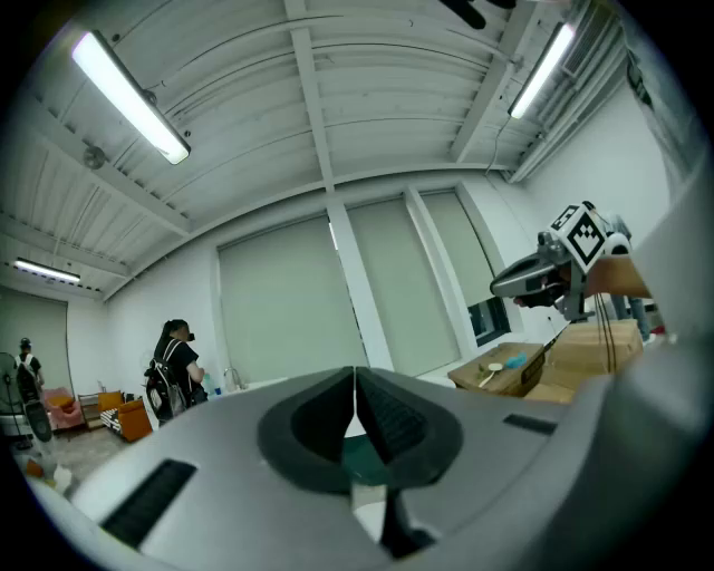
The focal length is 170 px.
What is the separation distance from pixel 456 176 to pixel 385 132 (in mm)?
1311

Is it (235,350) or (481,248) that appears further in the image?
(481,248)

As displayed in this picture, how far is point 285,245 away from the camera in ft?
6.409

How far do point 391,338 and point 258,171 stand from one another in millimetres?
2307

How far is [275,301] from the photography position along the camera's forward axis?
70.94 inches

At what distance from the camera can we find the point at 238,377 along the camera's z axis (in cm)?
140.5

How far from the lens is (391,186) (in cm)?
193.9

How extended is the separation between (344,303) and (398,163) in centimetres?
181.8

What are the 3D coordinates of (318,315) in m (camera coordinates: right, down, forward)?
(-0.412, 0.325, 1.775)

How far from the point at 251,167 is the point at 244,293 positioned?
1.428 metres

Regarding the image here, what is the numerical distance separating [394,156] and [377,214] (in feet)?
2.567

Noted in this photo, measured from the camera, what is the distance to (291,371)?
1628 millimetres

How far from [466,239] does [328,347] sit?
223.7 cm

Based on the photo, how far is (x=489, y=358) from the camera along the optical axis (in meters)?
1.171

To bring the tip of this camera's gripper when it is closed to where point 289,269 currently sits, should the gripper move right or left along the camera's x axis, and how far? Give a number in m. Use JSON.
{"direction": "left", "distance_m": 0.793}

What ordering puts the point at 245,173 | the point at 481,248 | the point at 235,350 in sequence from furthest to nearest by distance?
the point at 481,248 → the point at 235,350 → the point at 245,173

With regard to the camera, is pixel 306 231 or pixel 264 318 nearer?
pixel 264 318

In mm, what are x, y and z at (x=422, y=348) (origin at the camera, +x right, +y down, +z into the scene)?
(716, 696, 1710)

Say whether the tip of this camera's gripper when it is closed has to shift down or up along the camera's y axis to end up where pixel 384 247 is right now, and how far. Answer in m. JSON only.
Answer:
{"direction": "up", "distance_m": 0.506}

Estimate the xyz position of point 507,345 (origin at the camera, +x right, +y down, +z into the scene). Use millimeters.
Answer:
(1447, 581, 1252)

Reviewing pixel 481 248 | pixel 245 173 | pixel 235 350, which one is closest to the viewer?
pixel 245 173

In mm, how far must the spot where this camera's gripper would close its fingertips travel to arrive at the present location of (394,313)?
1748

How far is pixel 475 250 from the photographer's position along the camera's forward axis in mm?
1991

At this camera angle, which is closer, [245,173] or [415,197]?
[245,173]

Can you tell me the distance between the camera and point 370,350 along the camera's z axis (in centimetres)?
155.9

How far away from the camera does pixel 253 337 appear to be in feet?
5.594

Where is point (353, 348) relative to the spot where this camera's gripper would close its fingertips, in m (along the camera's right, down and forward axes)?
(-0.046, 0.615, 1.593)
